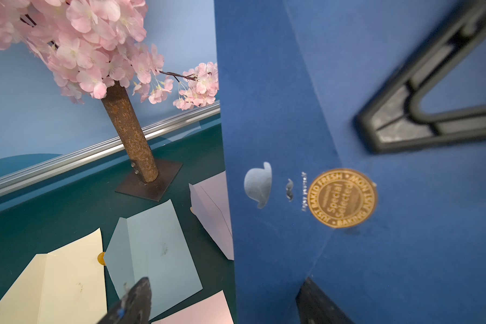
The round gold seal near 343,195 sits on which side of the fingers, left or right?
Right

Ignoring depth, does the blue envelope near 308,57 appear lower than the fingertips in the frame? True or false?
False

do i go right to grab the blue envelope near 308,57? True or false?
True

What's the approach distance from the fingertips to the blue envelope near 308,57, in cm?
1.7 cm

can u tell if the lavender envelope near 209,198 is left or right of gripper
Left

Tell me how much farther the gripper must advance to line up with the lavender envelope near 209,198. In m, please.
0.311 m

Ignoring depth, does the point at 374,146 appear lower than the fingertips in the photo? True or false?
False

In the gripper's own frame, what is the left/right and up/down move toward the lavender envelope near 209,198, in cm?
Left 3.3 cm and down 15.8 cm

